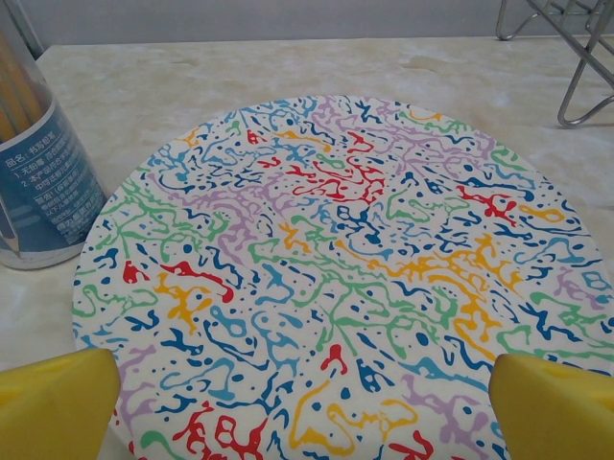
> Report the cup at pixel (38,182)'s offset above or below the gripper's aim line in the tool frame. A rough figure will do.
up by 19 millimeters
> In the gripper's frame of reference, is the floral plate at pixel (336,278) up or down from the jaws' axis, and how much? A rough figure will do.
down by 28 millimeters
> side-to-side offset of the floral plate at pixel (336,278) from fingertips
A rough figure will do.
right by 16 millimeters
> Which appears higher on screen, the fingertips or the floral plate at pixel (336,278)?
the floral plate at pixel (336,278)
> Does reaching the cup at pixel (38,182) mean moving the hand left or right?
left
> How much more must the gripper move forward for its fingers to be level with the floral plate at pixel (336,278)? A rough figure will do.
85 millimeters
